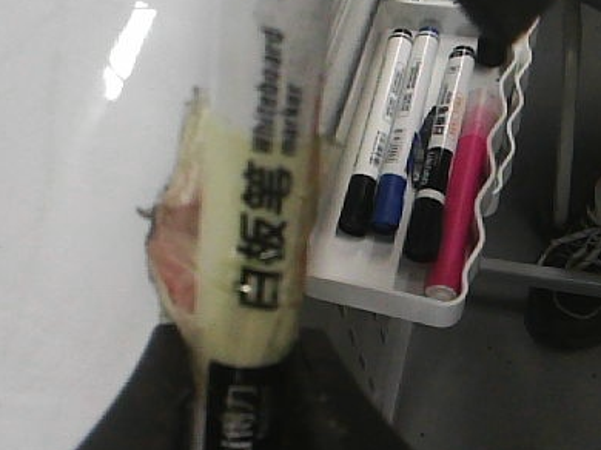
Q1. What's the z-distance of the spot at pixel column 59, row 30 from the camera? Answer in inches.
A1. 8

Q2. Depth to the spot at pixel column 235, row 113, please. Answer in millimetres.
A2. 86

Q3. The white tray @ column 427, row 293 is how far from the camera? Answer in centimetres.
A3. 37

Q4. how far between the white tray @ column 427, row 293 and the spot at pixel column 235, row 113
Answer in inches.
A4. 12

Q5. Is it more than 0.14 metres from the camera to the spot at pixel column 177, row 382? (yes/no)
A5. no

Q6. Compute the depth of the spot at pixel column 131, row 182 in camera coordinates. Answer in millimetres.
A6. 213

